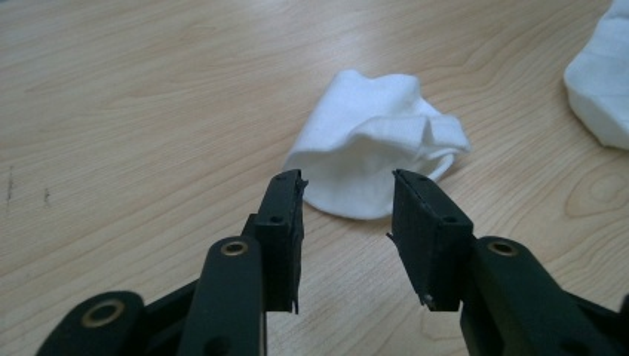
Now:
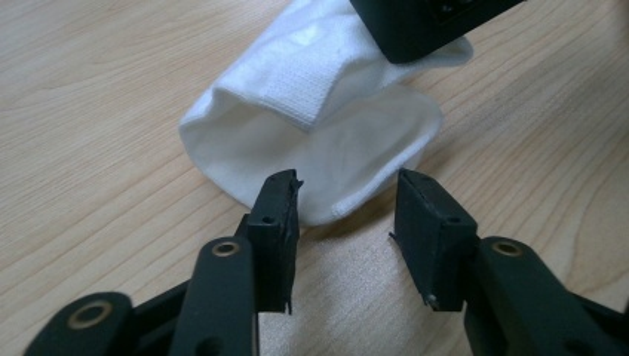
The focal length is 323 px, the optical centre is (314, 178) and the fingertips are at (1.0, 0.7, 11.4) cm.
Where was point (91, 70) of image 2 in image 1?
[168, 86]
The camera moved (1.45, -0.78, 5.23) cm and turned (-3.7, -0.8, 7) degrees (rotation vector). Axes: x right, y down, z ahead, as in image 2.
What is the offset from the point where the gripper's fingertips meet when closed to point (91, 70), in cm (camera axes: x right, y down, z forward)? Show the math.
Match in image 1: (168, 86)
Lens distortion: small
Corrected for the turn = (168, 86) rotated by (3.7, 0.8, -7) degrees = (159, 82)
Parallax in x = 159 − 91 = 68 px
Pixels from centre = 159 − 314 = -155 px
Depth = (focal length × move right − pixels from centre × move ahead) / parallax = (323 × 1.45 − (-155) × 5.23) / 68 = (468.35 − (-810.65)) / 68 = 1279 / 68 = 18.8 cm
Right of the camera ≈ -13.2 cm
Down from the camera ≈ -6.4 cm
Offset = (right, down, depth) − fingertips = (-13.2, -6.4, 18.8) − (1.0, 0.7, 11.4) = (-14.2, -7.1, 7.4) cm
Would the fingertips close on that exact spot? no
